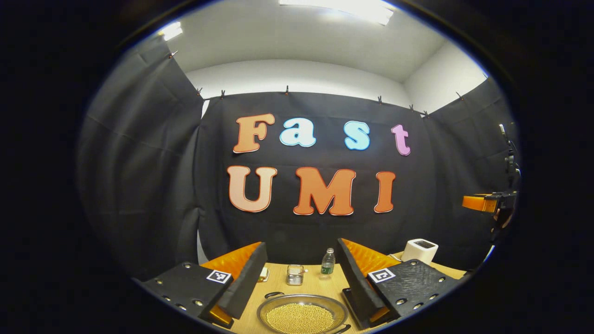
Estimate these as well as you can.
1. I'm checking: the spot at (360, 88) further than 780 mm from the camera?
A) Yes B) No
A)
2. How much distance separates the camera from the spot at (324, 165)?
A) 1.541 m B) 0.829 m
B)
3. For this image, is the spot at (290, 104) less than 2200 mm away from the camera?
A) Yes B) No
A)
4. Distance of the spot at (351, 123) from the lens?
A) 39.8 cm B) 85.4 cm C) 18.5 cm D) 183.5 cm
B)
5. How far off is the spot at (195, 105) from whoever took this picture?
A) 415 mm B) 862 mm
B)
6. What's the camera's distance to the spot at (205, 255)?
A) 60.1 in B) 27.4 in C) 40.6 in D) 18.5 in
B)
